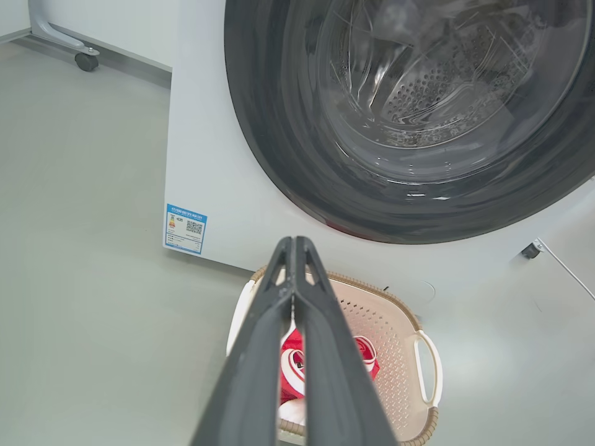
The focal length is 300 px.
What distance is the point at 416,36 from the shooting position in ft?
1.179

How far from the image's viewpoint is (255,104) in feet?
1.176

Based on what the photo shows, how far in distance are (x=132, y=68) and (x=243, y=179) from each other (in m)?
0.926

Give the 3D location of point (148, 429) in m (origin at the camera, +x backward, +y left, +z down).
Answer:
(-0.389, 0.205, 0.284)

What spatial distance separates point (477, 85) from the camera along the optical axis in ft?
1.298

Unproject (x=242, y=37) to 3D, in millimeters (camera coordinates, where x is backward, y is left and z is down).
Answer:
(-316, 56, -191)

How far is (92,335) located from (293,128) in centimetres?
43.1

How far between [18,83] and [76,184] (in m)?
0.444

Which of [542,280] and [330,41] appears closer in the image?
[330,41]

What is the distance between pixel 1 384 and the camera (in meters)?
0.360

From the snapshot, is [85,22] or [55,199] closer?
[55,199]

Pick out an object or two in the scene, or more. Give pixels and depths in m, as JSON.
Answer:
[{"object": "basket", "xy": [389, 323], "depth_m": 0.524}]

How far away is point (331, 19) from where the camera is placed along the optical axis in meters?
0.323

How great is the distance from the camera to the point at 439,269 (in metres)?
0.556

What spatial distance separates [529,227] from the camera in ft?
1.567

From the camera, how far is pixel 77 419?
14.46 inches

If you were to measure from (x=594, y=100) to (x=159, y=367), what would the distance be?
2.220 ft

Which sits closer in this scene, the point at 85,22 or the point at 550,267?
the point at 85,22
